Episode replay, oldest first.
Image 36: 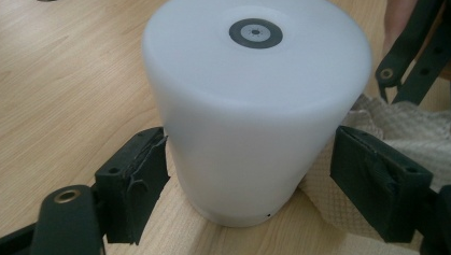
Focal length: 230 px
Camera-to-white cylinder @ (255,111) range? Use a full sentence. In this image, the depth of the white cylinder @ (255,111) is roughly 70 mm.
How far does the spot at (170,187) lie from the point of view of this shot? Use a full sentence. The scene depth at the spot at (170,187) is 172 mm.
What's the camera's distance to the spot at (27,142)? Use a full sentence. The distance between the lens and the spot at (27,142) is 190 mm.
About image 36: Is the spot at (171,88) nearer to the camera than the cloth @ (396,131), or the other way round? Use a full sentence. The nearer to the camera, of the cloth @ (396,131) and the spot at (171,88), is the spot at (171,88).
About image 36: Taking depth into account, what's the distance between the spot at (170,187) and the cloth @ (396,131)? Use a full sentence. The distance from the spot at (170,187) to the cloth @ (396,131) is 142 mm.
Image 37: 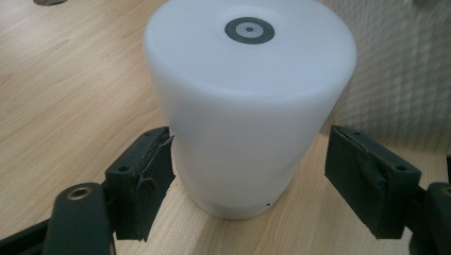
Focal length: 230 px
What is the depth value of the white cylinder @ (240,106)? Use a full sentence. Looking through the camera, the white cylinder @ (240,106) is about 75 mm away.
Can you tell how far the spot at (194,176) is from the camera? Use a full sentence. The spot at (194,176) is at a depth of 114 mm.
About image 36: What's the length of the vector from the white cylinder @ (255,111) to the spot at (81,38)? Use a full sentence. The distance of the white cylinder @ (255,111) from the spot at (81,38) is about 290 mm.
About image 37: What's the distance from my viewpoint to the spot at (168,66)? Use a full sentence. The scene depth at the spot at (168,66) is 81 mm.
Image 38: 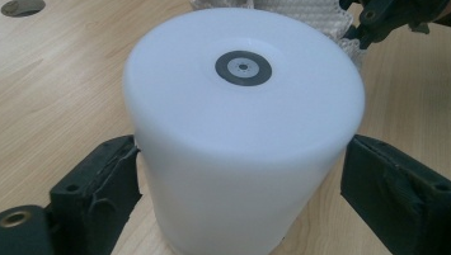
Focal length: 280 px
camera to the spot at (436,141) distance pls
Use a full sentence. The camera is separated from the spot at (436,141) by 244 mm.
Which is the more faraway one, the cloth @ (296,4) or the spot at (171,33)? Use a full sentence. Comparing the spot at (171,33) and the cloth @ (296,4), the more distant object is the cloth @ (296,4).
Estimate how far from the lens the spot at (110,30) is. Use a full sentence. The range from the camera to the spot at (110,30) is 311 mm.
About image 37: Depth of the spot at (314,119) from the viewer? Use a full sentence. From the lens, the spot at (314,119) is about 84 mm away.
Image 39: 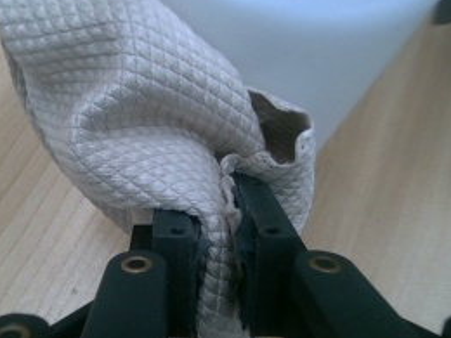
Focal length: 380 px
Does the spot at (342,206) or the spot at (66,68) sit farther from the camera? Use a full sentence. Comparing the spot at (66,68) and the spot at (342,206), the more distant object is the spot at (342,206).
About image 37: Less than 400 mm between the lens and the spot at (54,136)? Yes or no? yes
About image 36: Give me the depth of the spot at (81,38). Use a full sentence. From where the picture was taken, the spot at (81,38) is about 274 mm away.
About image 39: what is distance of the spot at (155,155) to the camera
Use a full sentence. The distance from the camera to the spot at (155,155) is 85 mm.
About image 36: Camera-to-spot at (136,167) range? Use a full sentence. The estimated depth of the spot at (136,167) from the camera is 70 mm.
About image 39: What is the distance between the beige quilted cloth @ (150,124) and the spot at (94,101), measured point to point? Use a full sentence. The beige quilted cloth @ (150,124) and the spot at (94,101) are 14 mm apart.
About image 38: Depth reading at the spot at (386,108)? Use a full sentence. The spot at (386,108) lies at roughly 267 mm from the camera.
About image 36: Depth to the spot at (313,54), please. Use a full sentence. The spot at (313,54) has a depth from the camera of 83 mm.
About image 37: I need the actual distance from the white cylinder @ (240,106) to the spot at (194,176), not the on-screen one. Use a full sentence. The straight-line distance between the white cylinder @ (240,106) and the spot at (194,176) is 54 mm.
